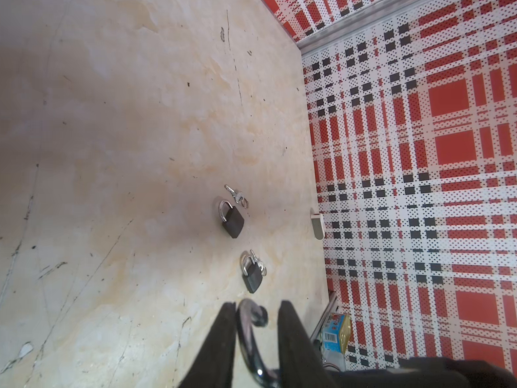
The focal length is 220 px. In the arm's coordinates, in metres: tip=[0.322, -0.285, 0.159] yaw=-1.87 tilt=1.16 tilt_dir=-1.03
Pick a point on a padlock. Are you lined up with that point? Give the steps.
Padlock: pixel (231, 219)
Where the gripper would land if lowered vertically: (255, 317)
Gap right in the image: about 0.146 m (measured parallel to the ground, though from here the point appears left of the landing spot)
Gap up in the image: about 0.071 m
Image right, in the arm's axes = (cos(yaw), sin(yaw)) = (cos(-1.87), sin(-1.87)) = (-0.295, -0.956)
Image up, in the arm's axes = (-sin(yaw), cos(yaw)) = (0.956, -0.295)
Move = gap right * image right + gap up * image up = 0.146 * (-0.295, -0.956) + 0.071 * (0.956, -0.295) = (0.025, -0.161) m
Target = tip + move = (0.322, -0.285) + (0.025, -0.161) = (0.347, -0.446) m
Length of the move = sqrt(0.025^2 + (-0.161)^2) = 0.163 m
Lined up (within 0.02 m)? 0.163 >= 0.02, so no
